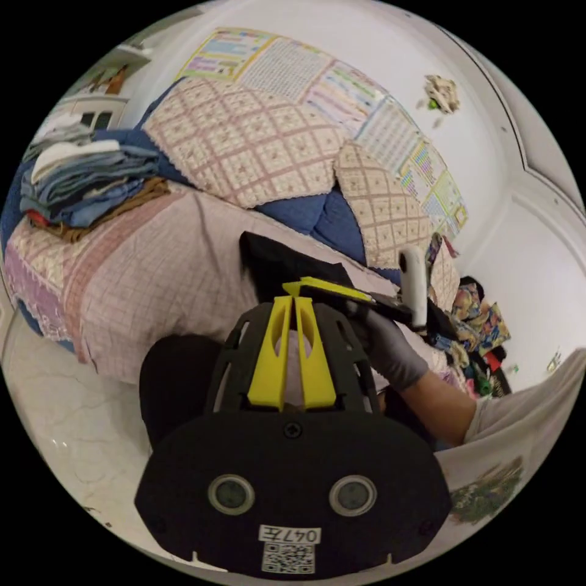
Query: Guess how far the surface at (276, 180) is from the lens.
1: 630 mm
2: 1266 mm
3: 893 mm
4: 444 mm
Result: 3
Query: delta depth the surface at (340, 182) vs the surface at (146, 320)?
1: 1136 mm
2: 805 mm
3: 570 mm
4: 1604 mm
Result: 2
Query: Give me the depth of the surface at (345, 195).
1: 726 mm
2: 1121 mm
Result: 2
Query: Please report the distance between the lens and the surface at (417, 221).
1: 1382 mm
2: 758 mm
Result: 1
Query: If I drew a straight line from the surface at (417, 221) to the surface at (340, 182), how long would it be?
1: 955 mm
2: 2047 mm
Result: 1
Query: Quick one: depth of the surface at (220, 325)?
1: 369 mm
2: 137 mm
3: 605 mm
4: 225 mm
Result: 1
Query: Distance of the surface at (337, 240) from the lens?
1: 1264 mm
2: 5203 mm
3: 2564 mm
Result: 1
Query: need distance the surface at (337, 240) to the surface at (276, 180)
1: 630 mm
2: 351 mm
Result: 1
